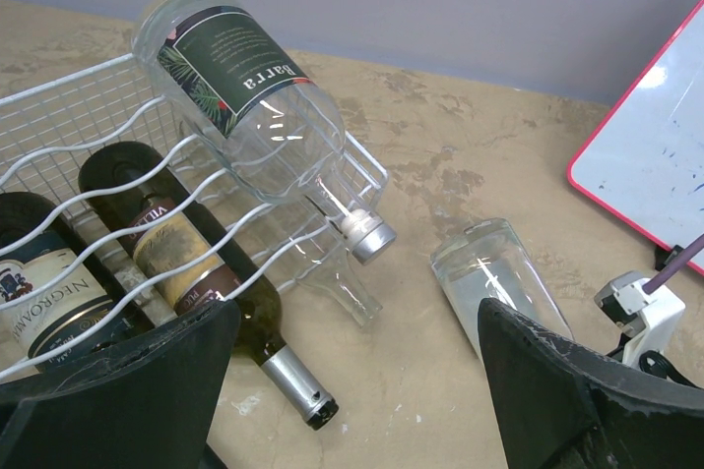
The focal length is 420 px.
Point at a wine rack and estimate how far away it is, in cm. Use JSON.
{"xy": [28, 137], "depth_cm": 42.0}
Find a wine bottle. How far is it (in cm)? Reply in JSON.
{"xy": [181, 238], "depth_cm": 33.2}
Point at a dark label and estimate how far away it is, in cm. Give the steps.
Position in the image: (230, 66)
Edge pixels: (192, 100), (266, 34)
Size in pixels = sqrt((266 - 192)^2 + (100 - 34)^2) = 99 px
True size: about 7.1 cm
Distance = focal length * true size / size in pixels = 420 * 7.1 / 99 = 30.1 cm
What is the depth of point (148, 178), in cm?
33.7
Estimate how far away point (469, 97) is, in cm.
62.3
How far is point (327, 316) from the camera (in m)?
0.420
